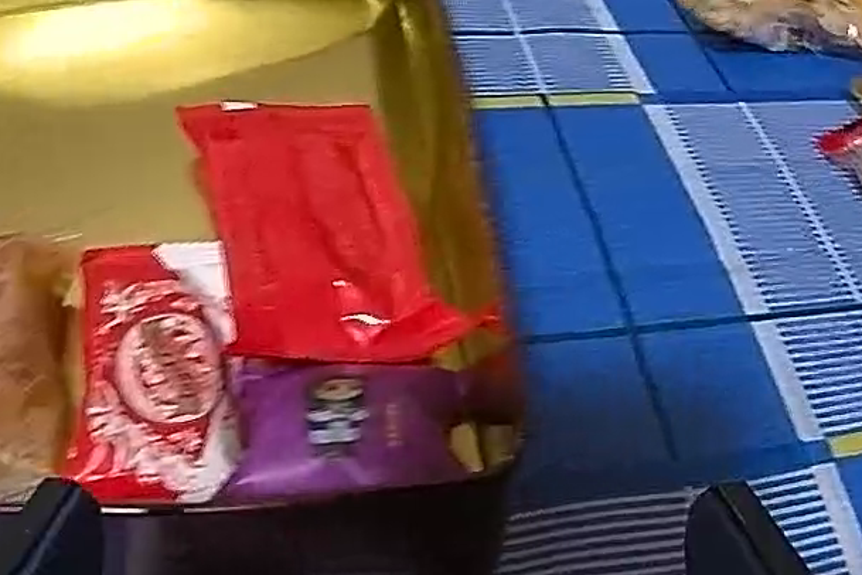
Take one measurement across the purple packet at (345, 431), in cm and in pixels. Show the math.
Real size: about 4.3 cm
Opposite edges: (242, 428), (448, 435)
Size in pixels = sqrt((448 - 242)^2 + (435 - 428)^2) = 206 px
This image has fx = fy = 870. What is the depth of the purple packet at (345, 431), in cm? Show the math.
Depth = focal length * real size / size in pixels = 870 * 4.3 / 206 = 18.2 cm
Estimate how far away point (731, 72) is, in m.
0.33
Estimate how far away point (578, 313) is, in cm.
23.9
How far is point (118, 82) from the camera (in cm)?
31.8
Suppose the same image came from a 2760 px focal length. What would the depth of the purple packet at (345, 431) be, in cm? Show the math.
Depth = focal length * real size / size in pixels = 2760 * 4.3 / 206 = 57.6 cm
